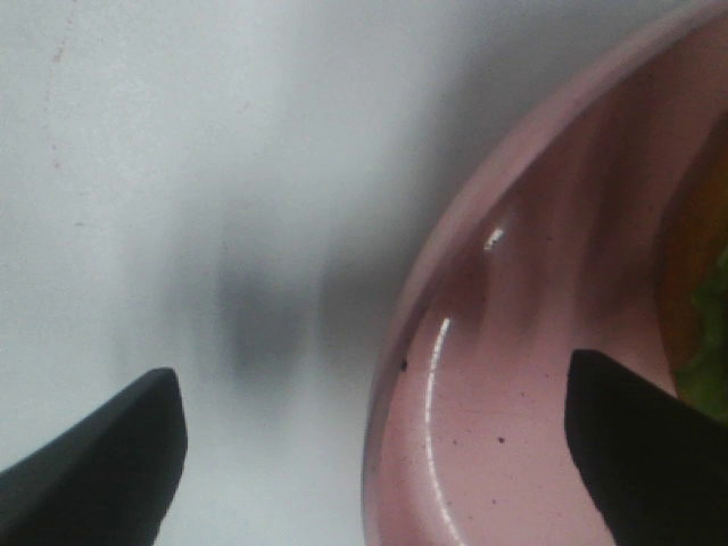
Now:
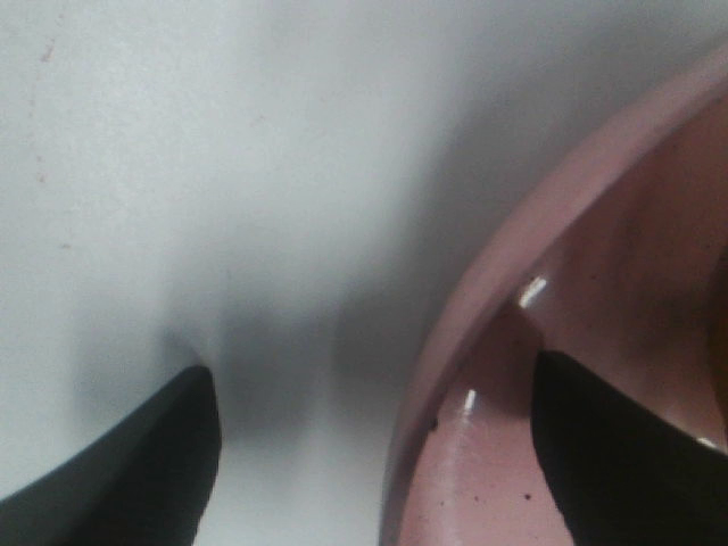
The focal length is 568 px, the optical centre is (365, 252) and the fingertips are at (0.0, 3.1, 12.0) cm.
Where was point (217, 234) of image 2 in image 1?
[211, 210]
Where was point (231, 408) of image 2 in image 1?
[230, 361]
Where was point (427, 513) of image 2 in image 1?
[409, 455]
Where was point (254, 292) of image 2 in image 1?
[245, 260]
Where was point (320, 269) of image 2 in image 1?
[305, 237]
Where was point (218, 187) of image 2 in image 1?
[212, 167]
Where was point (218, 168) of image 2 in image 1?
[211, 151]
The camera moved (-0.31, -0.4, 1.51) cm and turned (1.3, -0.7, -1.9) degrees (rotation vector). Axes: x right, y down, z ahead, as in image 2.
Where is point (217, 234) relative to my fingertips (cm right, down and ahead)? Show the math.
Same point in image 1: (211, 210)
Lens distortion: small
Corrected for the turn = (211, 210) rotated by (-1.3, 0.7, 1.9) degrees = (220, 218)
Parallax in y = 218 - 234 = -16 px
Pixels from centre = 218 - 252 = -34 px
Depth = (focal length * move down - pixels from centre * move ahead) / parallax = (568 * (-0.4) - (-34) * 1.51) / (-16) = (-227.2 - (-51.34)) / (-16) = -175.86 / (-16) = 11.0 cm
Right of the camera = (x - centre x) * depth / focal length = (217 - 365) * 11.0 / 568 = -2.9 cm
Down from the camera = (y - centre y) * depth / focal length = (234 - 252) * 11.0 / 568 = -0.3 cm
Offset = (right, down, depth) - fingertips = (-2.9, -0.3, 11.0) - (0.0, 3.1, 12.0) = (-2.9, -3.4, -1.0) cm
If I closed now, would that point be between the fingertips? no
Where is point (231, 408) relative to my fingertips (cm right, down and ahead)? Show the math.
Same point in image 1: (230, 361)
Lens distortion: small
Corrected for the turn = (230, 361) rotated by (-1.3, 0.7, 1.9) degrees = (233, 370)
Parallax in y = 370 - 408 = -38 px
Pixels from centre = 370 - 252 = 118 px
Depth = (focal length * move down - pixels from centre * move ahead) / parallax = (568 * (-0.4) - 118 * 1.51) / (-38) = (-227.2 - 178.18) / (-38) = -405.38 / (-38) = 10.7 cm
Right of the camera = (x - centre x) * depth / focal length = (231 - 365) * 10.7 / 568 = -2.5 cm
Down from the camera = (y - centre y) * depth / focal length = (408 - 252) * 10.7 / 568 = 2.9 cm
Offset = (right, down, depth) - fingertips = (-2.5, 2.9, 10.7) - (0.0, 3.1, 12.0) = (-2.5, -0.2, -1.3) cm
If I closed now, would that point be between the fingertips? maybe
